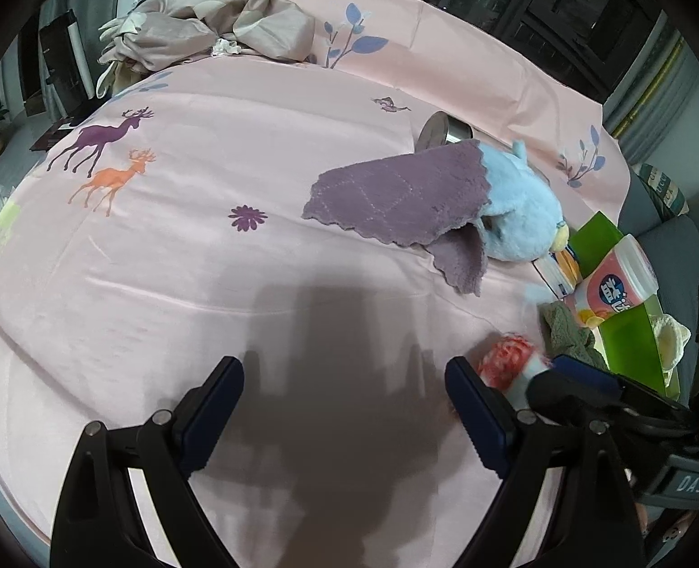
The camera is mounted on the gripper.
**How far away from the viewer does the purple cloth at (401, 197) sit?**
about 7.6 inches

**The point at (207, 329) is less than 3 inches from camera, true?**
no

**Need depth of the point at (566, 173) from the camera.**
about 18.3 inches

**is the point at (473, 429) further away than 7 inches from cam**
no

**So how far is the purple cloth at (401, 197) from the point at (465, 375)?**
about 5.5 inches

**The point at (411, 100) vs the point at (380, 242), which is nearer the lens?**
the point at (380, 242)

